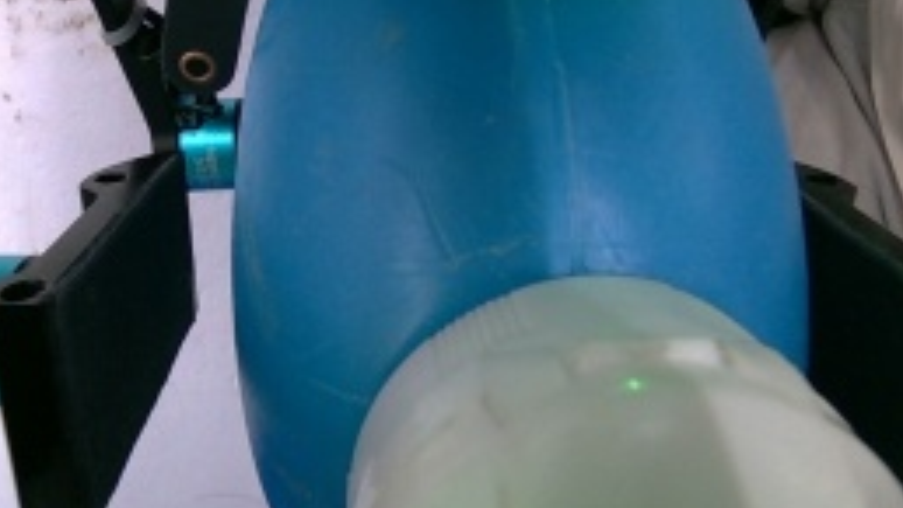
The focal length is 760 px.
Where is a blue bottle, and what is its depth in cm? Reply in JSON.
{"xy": [509, 127], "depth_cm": 6.9}
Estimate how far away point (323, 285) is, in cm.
7.3
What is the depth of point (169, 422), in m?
0.297
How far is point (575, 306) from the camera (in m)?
0.062
